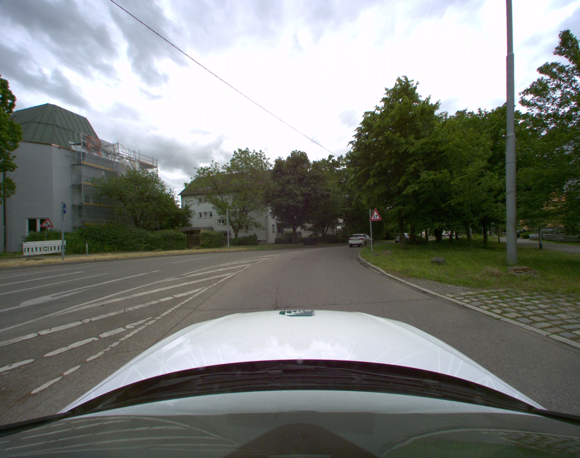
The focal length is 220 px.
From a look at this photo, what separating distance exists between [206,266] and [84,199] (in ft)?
69.7

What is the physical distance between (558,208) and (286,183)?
19.8m

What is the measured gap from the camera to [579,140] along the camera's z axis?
5.91 meters

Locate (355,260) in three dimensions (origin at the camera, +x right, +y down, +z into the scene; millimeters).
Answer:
(3182, 1693, 11244)

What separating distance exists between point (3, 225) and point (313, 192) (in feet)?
93.7

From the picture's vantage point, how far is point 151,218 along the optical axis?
22583 millimetres

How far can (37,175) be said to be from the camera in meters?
19.7

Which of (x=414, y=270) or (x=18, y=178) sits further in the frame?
(x=18, y=178)

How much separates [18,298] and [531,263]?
46.2ft

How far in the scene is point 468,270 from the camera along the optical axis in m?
6.51

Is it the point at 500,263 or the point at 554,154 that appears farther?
the point at 554,154

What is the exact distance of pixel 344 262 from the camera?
35.3 feet

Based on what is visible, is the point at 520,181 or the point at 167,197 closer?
the point at 520,181

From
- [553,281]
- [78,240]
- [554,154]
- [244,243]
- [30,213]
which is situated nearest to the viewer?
[553,281]

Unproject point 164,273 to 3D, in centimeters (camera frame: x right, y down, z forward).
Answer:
(-469, 164, 786)

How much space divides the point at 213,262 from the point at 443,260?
9.96m

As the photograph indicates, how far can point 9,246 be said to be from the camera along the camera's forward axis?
19.0 metres

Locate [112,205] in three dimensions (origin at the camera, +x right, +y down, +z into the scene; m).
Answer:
(-20.01, -2.39, 23.87)

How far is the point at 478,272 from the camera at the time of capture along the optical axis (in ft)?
21.0

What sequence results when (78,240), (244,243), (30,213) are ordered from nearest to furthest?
(78,240), (30,213), (244,243)

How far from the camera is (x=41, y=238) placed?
18.2m

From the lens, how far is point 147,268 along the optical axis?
9.07 m

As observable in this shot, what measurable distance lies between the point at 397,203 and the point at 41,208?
99.6ft
